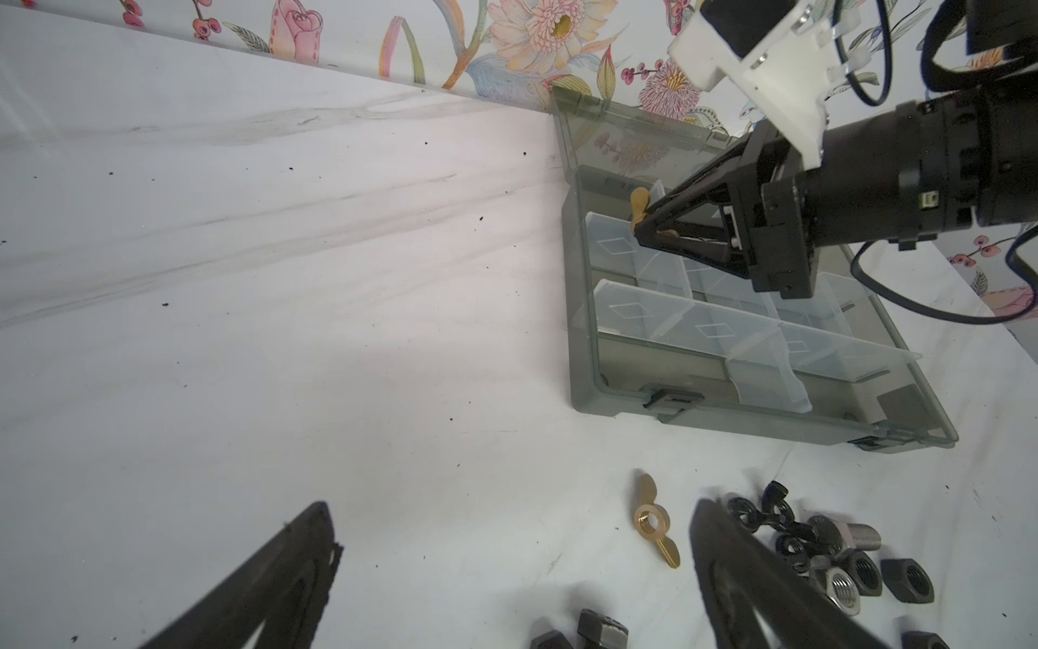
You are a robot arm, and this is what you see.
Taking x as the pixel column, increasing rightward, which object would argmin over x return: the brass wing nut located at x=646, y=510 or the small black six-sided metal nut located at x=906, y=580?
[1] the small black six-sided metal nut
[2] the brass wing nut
2

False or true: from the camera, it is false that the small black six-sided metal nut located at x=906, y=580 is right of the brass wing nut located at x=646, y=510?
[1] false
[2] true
1

